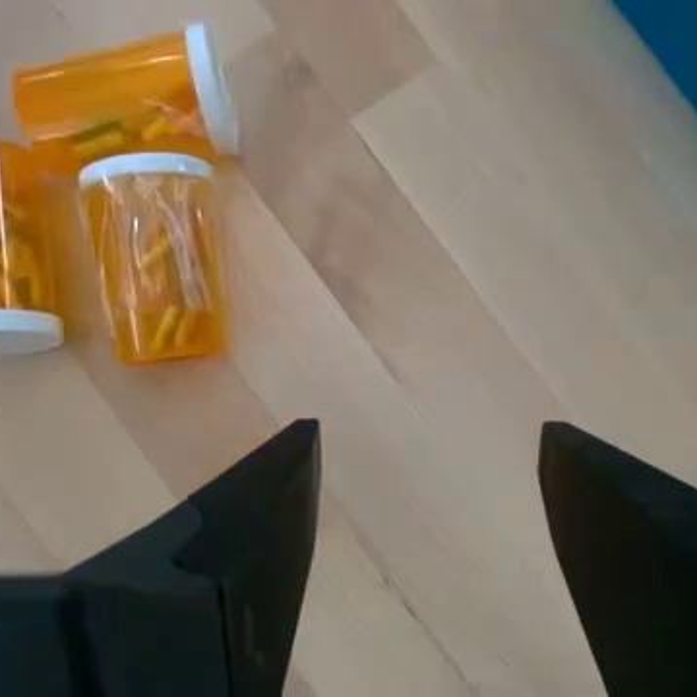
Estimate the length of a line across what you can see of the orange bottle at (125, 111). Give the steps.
Physical size ≈ 6.8 cm
Endpoints: (28, 137), (225, 86)
Size in the image = √((225 − 28)² + (137 − 86)²) = 203 px
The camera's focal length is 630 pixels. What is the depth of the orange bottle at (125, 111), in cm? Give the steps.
Depth = focal length × physical size / size in the image = 630 × 6.8 / 203 = 21.1 cm
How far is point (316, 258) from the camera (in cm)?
24.5
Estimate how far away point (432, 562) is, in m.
0.24
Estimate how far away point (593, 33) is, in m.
0.27
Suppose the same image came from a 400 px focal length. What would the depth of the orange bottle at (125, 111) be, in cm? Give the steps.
Depth = focal length × physical size / size in the image = 400 × 6.8 / 203 = 13.4 cm
